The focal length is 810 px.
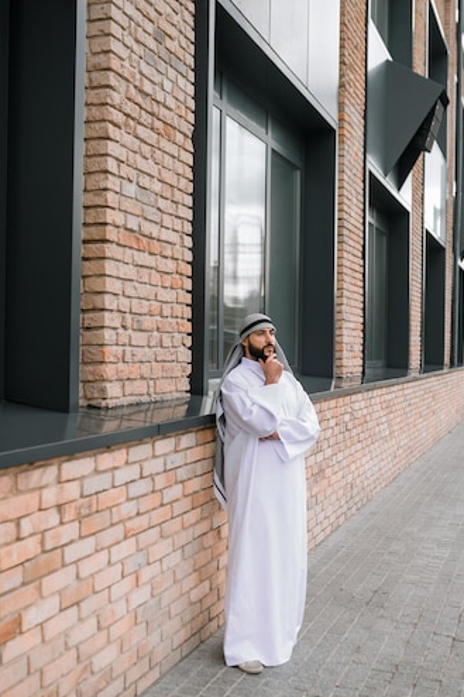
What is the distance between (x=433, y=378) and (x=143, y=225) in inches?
411

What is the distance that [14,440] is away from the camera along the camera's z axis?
3.00 m

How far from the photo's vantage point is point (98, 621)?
3.44 metres

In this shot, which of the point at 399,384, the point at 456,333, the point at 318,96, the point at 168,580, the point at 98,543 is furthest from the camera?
the point at 456,333

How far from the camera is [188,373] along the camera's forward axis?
4.96 metres

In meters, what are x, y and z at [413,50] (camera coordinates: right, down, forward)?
(2.77, -4.54, 12.37)

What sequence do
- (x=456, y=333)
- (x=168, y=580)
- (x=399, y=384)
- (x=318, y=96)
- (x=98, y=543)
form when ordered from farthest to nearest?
(x=456, y=333)
(x=399, y=384)
(x=318, y=96)
(x=168, y=580)
(x=98, y=543)

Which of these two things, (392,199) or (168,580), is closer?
(168,580)

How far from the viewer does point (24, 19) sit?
4.09 metres

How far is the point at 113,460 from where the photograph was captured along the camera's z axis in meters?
3.51

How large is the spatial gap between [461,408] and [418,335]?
17.2 feet

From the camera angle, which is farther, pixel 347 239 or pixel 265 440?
pixel 347 239

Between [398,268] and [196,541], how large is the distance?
9.77m

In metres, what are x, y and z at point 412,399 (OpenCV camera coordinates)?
(2.60, 0.74, 11.65)

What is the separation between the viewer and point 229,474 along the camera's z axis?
4.35 meters

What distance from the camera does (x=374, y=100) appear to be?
402 inches

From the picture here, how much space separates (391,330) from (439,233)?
420 centimetres

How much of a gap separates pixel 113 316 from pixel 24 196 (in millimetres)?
734

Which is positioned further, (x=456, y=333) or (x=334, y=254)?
(x=456, y=333)

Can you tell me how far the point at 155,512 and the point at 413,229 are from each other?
1080 cm

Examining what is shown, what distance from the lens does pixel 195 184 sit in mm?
4994

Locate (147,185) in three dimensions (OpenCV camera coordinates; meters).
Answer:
(-0.46, -0.89, 4.47)

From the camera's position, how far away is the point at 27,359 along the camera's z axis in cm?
405
